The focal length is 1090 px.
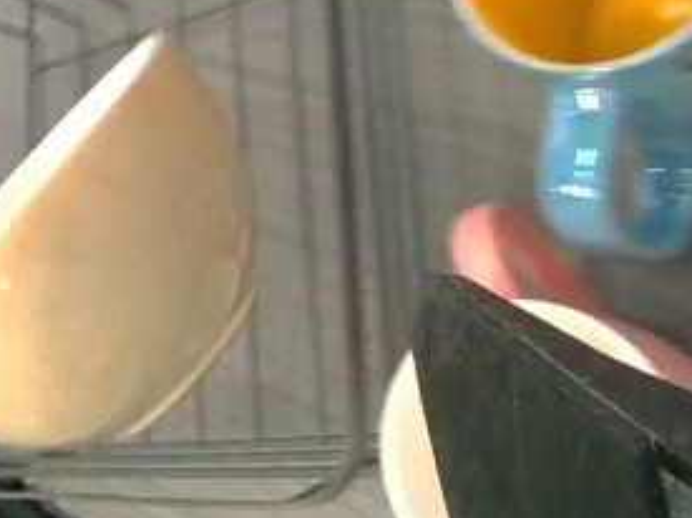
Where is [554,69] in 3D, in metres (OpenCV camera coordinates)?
(0.053, -0.050, 0.299)

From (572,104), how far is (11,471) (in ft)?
1.180

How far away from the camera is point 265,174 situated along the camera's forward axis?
1.595 ft

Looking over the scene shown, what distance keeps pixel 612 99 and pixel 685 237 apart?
0.082 meters

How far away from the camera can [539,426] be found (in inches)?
4.51

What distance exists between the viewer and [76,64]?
0.557 metres

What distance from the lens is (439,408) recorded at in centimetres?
14.6

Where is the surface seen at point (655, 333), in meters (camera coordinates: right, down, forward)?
(0.100, 0.024, 0.396)

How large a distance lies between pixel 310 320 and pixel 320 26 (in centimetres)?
12.8

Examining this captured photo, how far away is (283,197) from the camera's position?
48.1cm

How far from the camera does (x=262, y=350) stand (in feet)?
1.565

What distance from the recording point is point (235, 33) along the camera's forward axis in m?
0.504

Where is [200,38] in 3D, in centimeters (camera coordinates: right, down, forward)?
(-7.1, -10.6, 51.5)

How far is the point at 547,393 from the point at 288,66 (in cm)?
38.9

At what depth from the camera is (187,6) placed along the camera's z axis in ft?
1.707

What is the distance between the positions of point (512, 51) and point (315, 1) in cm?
19.3

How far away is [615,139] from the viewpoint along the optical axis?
0.308 m
